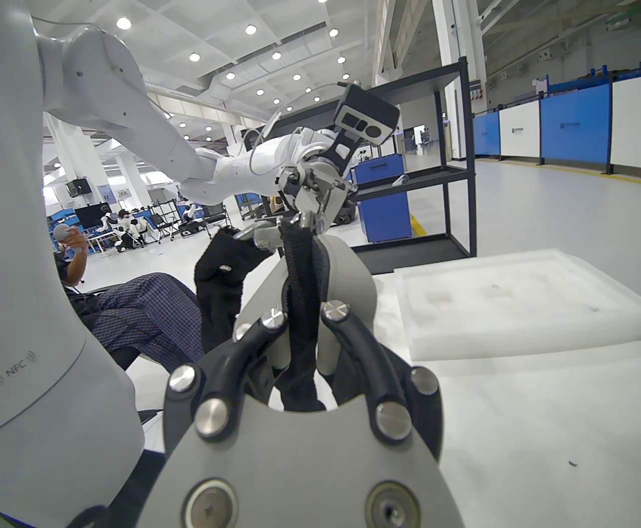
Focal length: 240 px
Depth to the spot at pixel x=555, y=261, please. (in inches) around 15.1 in
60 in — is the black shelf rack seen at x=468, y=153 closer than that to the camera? yes
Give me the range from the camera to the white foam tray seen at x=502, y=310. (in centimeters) around 33.1 cm
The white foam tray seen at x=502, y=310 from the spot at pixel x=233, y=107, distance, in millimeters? around 7834 mm
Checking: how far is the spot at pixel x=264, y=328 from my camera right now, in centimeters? around 8.2 cm
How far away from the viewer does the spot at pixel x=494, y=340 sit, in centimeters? around 29.9 cm
